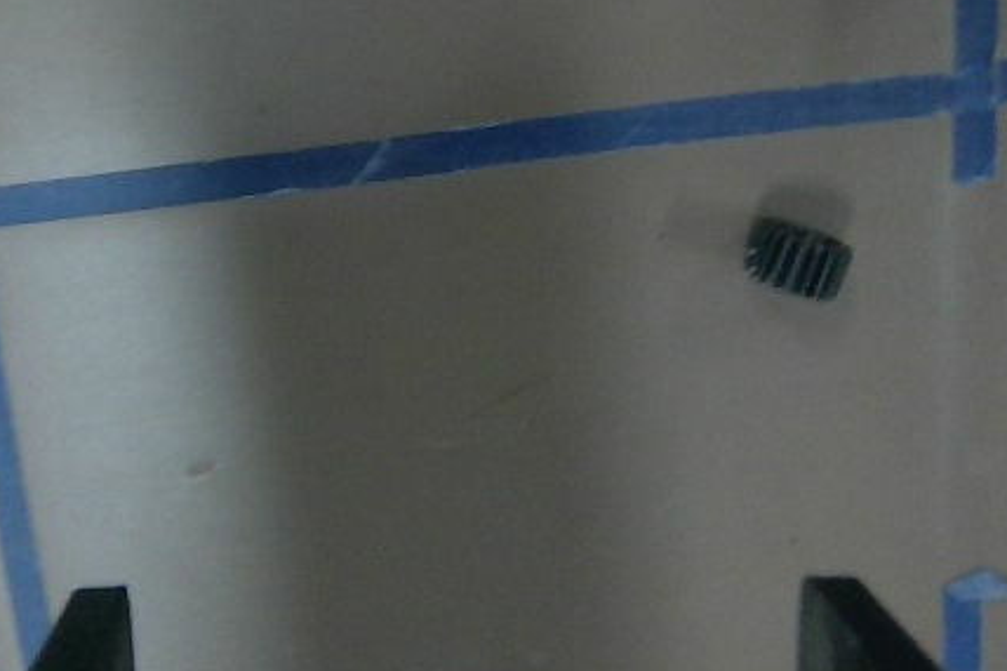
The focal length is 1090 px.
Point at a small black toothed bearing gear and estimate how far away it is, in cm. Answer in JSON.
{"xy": [796, 257], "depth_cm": 25.4}
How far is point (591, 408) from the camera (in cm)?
27.0
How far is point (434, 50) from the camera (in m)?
0.252
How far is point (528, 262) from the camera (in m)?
0.262
